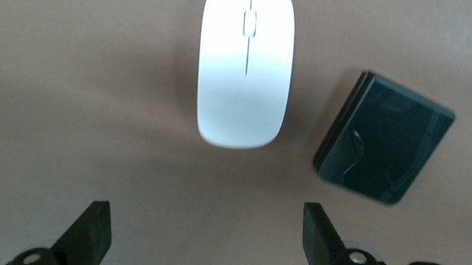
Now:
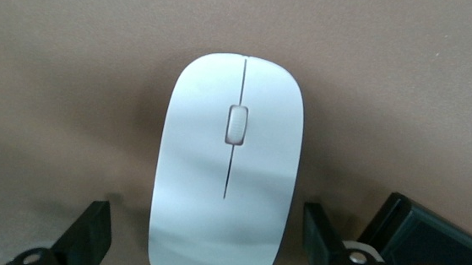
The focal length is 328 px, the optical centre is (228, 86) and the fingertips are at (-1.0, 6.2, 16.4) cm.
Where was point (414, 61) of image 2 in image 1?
out of view
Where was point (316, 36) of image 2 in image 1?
out of view
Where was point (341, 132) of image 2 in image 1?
[323, 29]
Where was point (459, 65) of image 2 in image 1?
out of view
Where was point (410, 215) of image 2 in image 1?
[374, 81]
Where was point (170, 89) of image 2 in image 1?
[202, 9]
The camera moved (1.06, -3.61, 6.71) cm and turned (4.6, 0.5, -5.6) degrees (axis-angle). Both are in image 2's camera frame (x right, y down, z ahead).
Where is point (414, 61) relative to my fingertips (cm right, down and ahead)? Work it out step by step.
Match in image 1: out of view, so can't triangulate
Depth ≈ 15.0 cm
Right of the camera = (x - centre x) * depth / focal length = (414 - 228) * 15.0 / 328 = 8.5 cm
Down from the camera = (y - centre y) * depth / focal length = (61 - 86) * 15.0 / 328 = -1.1 cm
From the fingertips = (right, down, depth) - fingertips = (8.5, -1.1, 15.0) - (-1.0, 6.2, 16.4) = (9.5, -7.3, -1.4) cm
If I closed now, would that point be between the fingertips? no
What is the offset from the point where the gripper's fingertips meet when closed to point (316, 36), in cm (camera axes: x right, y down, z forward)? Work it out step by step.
Match in image 1: out of view, so can't triangulate
Depth ≈ 14.6 cm
Right of the camera = (x - centre x) * depth / focal length = (316 - 228) * 14.6 / 328 = 3.9 cm
Down from the camera = (y - centre y) * depth / focal length = (36 - 86) * 14.6 / 328 = -2.2 cm
From the fingertips = (right, down, depth) - fingertips = (3.9, -2.2, 14.6) - (-1.0, 6.2, 16.4) = (4.9, -8.4, -1.8) cm
If I closed now, would that point be between the fingertips? no
